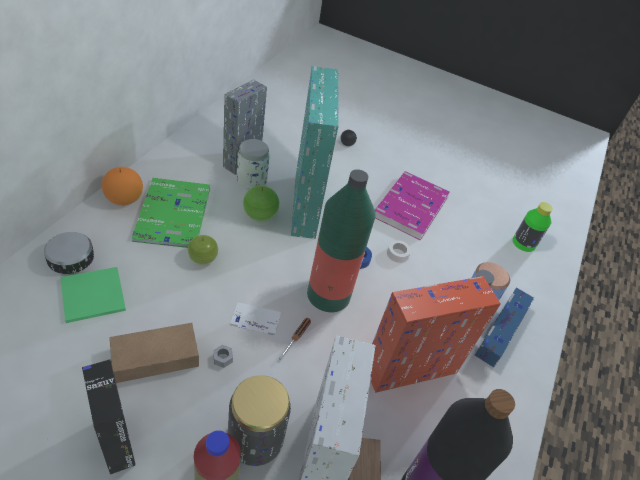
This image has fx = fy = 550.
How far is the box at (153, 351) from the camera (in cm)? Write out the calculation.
Physical size ≈ 7.6 cm
Edge pixels: (149, 330), (158, 374)
Size in pixels = √((158 − 149)² + (374 − 330)²) = 45 px
Depth = focal length × physical size / size in pixels = 550 × 7.6 / 45 = 92.9 cm
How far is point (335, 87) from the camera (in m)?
1.080
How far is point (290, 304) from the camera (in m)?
1.076
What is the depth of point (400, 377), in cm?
95.5
